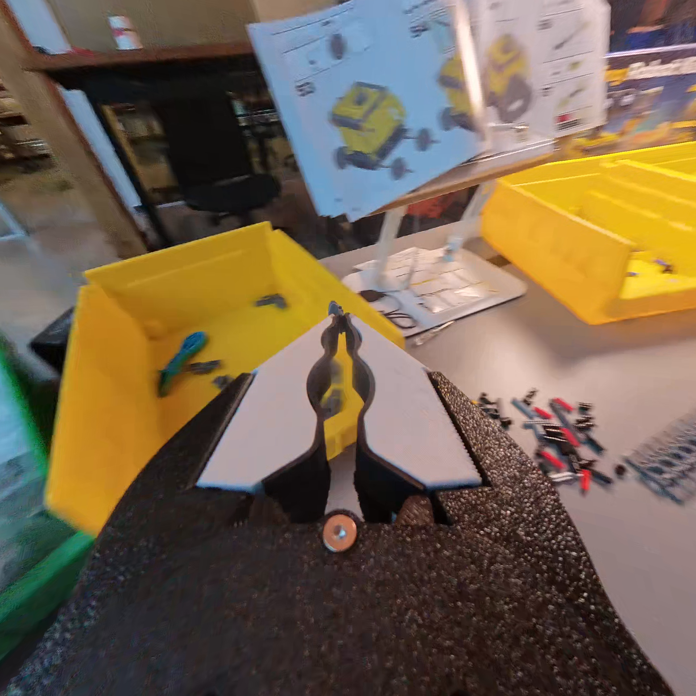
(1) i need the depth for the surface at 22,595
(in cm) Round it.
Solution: In this image, the depth of the surface at 22,595 is roughly 16 cm.
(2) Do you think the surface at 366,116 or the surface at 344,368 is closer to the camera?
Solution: Looking at the surface at 366,116 and the surface at 344,368, what sits nearer the lens is the surface at 366,116.
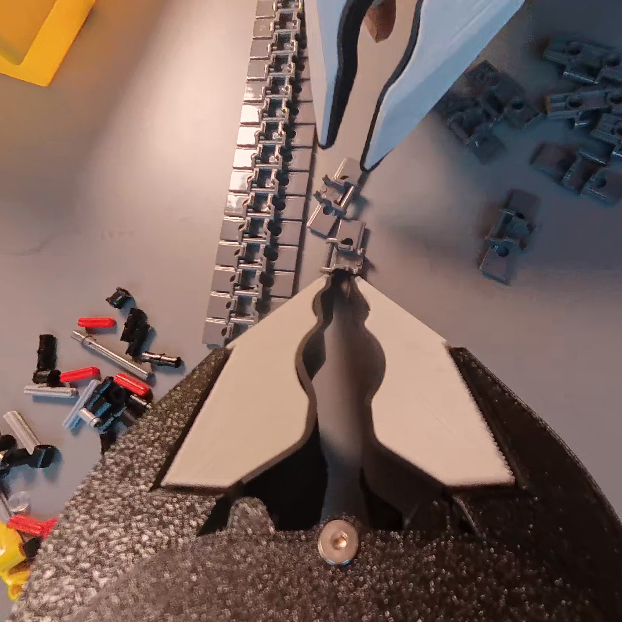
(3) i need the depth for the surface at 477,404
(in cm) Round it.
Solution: In this image, the depth of the surface at 477,404 is roughly 8 cm.
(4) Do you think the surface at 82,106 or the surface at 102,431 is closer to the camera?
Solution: Looking at the surface at 82,106 and the surface at 102,431, what sits nearer the lens is the surface at 102,431.
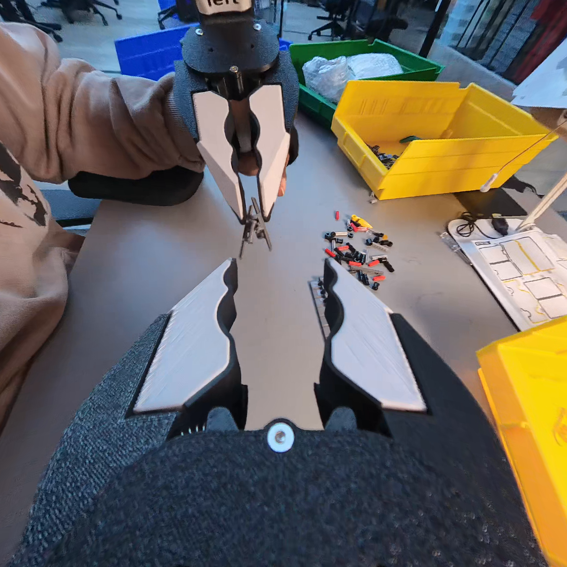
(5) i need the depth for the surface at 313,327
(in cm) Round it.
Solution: In this image, the depth of the surface at 313,327 is roughly 26 cm.
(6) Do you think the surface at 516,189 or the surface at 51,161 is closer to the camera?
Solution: Looking at the surface at 516,189 and the surface at 51,161, what sits nearer the lens is the surface at 51,161.
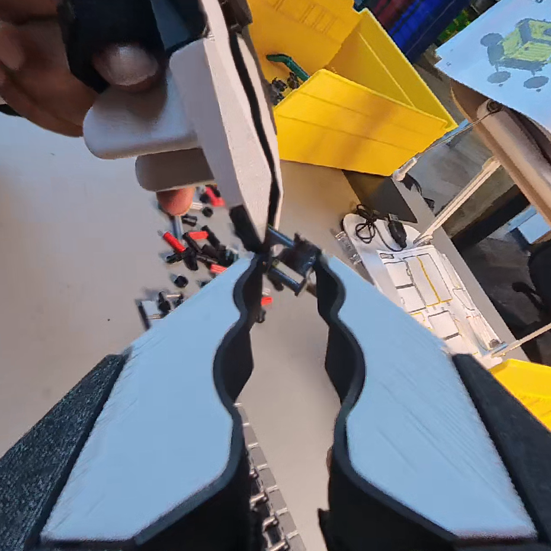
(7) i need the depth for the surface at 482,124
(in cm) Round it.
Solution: In this image, the depth of the surface at 482,124 is roughly 40 cm.
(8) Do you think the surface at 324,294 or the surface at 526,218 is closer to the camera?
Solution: Looking at the surface at 324,294 and the surface at 526,218, what sits nearer the lens is the surface at 324,294.
